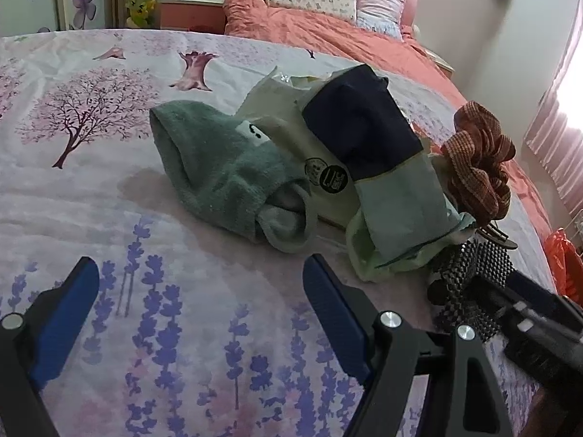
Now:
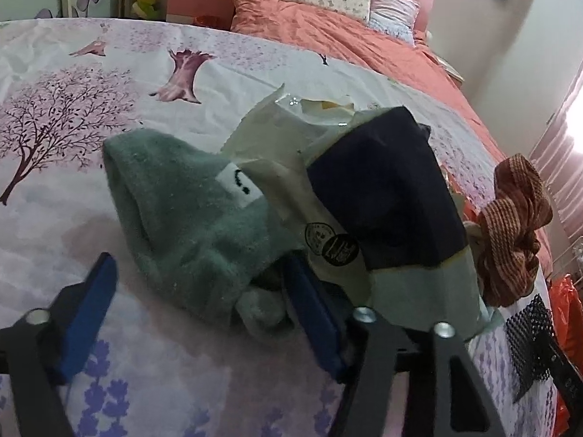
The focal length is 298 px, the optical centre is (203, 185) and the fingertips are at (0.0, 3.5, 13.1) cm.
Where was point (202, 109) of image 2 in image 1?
[214, 95]
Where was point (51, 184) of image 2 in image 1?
[100, 151]
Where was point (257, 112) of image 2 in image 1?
[259, 87]
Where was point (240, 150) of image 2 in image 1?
[249, 113]
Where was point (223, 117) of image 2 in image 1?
[232, 101]
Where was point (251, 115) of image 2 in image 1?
[254, 90]
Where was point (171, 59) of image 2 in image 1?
[182, 59]
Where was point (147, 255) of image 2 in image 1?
[187, 190]
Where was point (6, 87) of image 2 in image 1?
[42, 85]
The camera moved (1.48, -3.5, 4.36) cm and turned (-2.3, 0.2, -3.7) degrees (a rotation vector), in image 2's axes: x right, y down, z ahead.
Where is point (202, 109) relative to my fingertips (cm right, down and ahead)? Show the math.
Match in image 1: (214, 95)
Lens distortion: too large to triangulate
Depth by eye ≈ 21.1 cm
Right of the camera = (x - centre x) · depth / focal length = (202 - 203) · 21.1 / 298 = -0.1 cm
Down from the camera = (y - centre y) · depth / focal length = (109 - 185) · 21.1 / 298 = -5.4 cm
From the fingertips = (right, down, depth) - fingertips = (-0.1, -5.4, 21.1) - (0.0, 3.5, 13.1) = (-0.1, -8.9, 8.0) cm
Between the fingers? no
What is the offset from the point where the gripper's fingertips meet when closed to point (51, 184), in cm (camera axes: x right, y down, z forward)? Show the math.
Match in image 1: (100, 151)
Lens distortion: noticeable, but triangulation still works here
Corrected for the turn = (100, 151) rotated by (2.3, -0.2, 3.7) degrees = (101, 132)
Disparity in y = 132 - 184 = -52 px
Pixels from centre = 132 - 185 = -53 px
Depth = (focal length · move down - pixels from centre · move ahead) / disparity = (298 · (-3.5) - (-53) · 4.36) / (-52) = (-1043 - (-231.08)) / (-52) = -811.92 / (-52) = 15.6 cm
Right of the camera ≈ -8.7 cm
Down from the camera ≈ -0.1 cm
From the fingertips = (right, down, depth) - fingertips = (-8.7, -0.1, 15.6) - (0.0, 3.5, 13.1) = (-8.7, -3.6, 2.5) cm
Between the fingers? no
